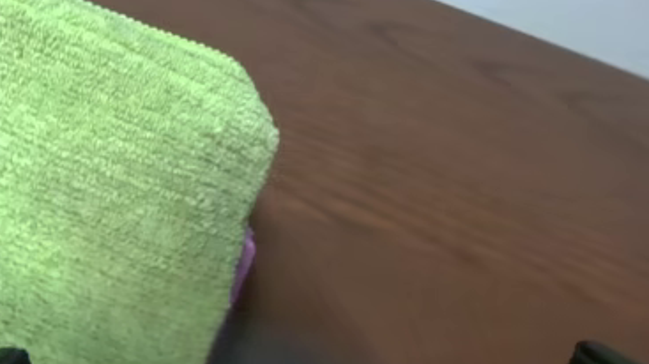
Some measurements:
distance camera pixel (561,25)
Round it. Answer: around 65 centimetres
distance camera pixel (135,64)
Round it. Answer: around 17 centimetres
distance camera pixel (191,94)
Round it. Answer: around 18 centimetres
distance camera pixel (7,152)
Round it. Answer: around 17 centimetres
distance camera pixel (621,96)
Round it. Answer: around 61 centimetres
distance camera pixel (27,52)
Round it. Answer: around 17 centimetres
